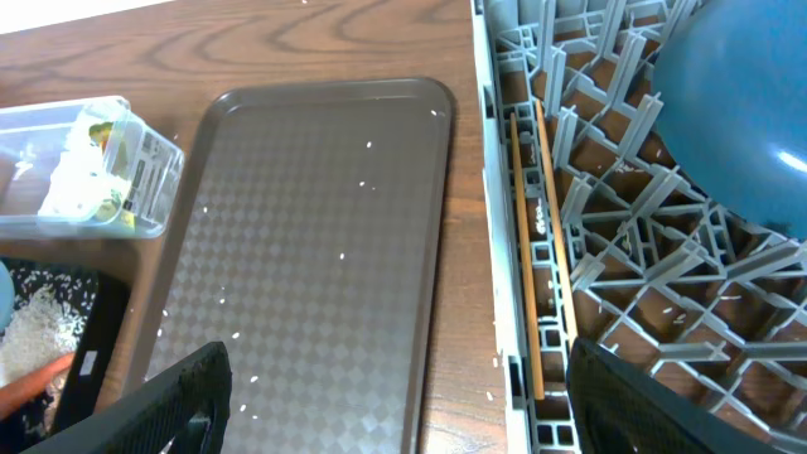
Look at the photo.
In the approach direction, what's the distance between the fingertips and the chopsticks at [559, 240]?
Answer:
Roughly 21.9 cm.
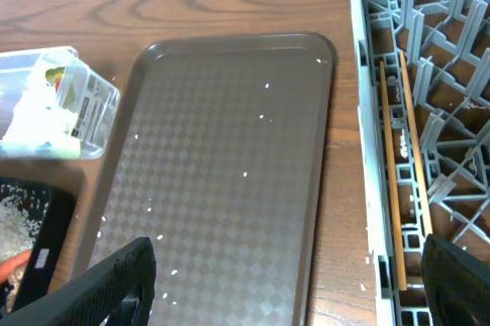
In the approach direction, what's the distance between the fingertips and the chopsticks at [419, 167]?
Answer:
Roughly 21.6 cm.
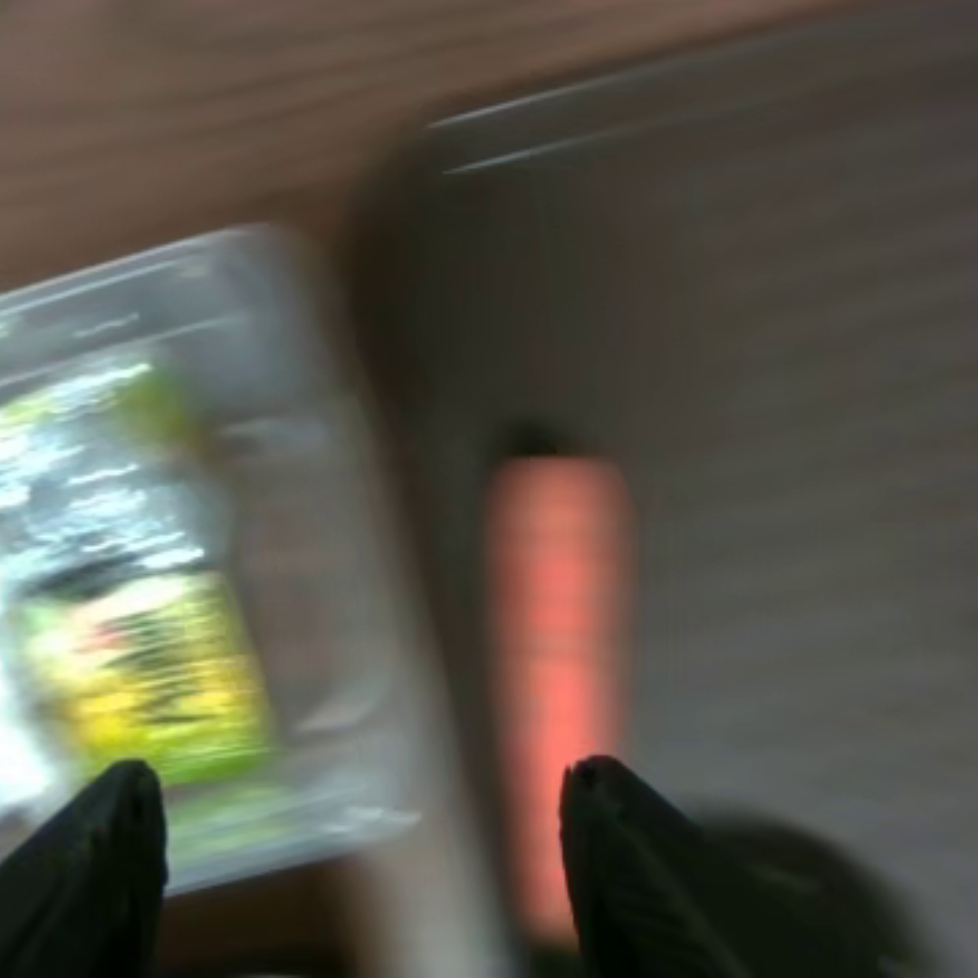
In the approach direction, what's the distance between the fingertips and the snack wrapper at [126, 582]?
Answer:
Roughly 13.5 cm.
